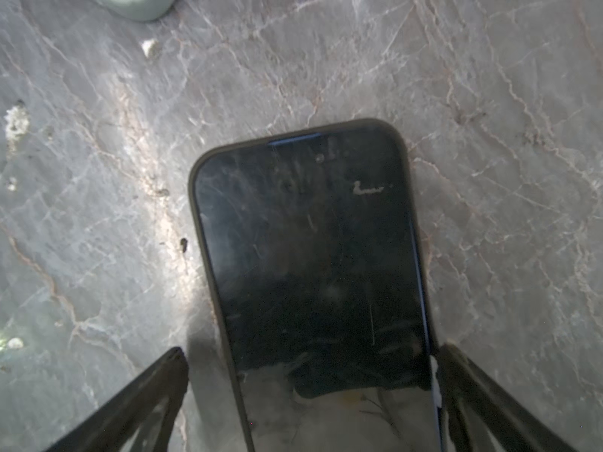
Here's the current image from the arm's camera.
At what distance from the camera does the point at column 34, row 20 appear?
roughly 89 mm

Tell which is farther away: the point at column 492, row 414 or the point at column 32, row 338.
the point at column 32, row 338

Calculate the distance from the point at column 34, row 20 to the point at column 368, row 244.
roughly 136 mm

